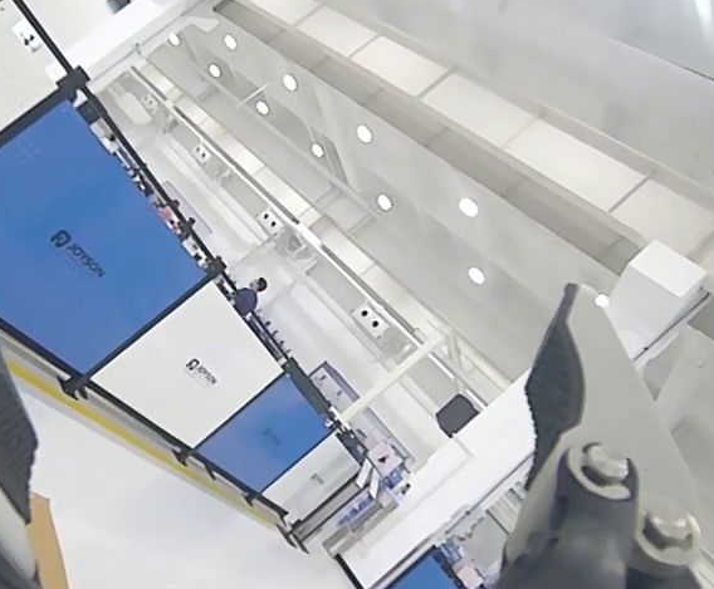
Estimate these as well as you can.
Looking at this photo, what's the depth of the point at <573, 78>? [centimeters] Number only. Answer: 932.0
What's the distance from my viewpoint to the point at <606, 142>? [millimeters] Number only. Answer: 8795
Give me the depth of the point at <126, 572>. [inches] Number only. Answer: 100.0
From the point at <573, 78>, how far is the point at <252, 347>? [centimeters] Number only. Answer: 744.2
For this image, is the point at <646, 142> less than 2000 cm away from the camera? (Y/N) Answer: Y
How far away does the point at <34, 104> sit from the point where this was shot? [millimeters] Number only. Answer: 2218
